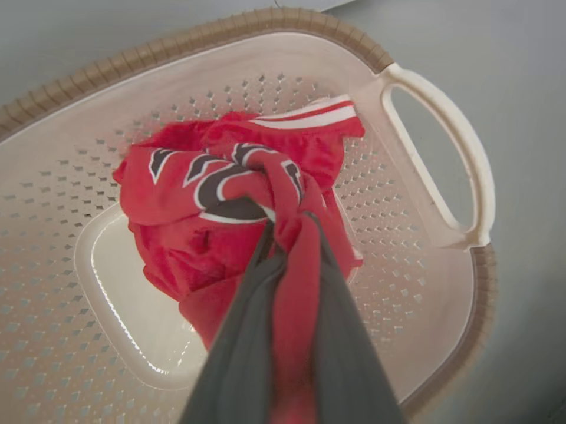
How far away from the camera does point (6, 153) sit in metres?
0.160

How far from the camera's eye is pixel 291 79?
0.682 feet

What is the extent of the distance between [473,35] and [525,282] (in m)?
0.309

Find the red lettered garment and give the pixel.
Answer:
[183, 235]

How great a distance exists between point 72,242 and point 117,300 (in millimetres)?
66

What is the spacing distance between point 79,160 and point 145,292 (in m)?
0.142

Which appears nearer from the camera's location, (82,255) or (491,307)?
(491,307)

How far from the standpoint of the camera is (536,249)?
1.091ft

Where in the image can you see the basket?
(119, 56)

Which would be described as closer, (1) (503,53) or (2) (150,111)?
(2) (150,111)

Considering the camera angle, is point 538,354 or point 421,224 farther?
point 538,354

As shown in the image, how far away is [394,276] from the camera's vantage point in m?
0.256

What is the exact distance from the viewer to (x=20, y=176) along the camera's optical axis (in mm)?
179

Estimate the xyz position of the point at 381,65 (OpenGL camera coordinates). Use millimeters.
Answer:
(62, 94, -179)

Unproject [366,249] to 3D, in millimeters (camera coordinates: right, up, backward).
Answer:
(86, -40, -300)

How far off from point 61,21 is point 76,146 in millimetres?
77

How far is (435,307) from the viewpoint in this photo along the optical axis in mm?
202

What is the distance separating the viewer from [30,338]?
0.195 m

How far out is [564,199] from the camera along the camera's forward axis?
1.101 ft
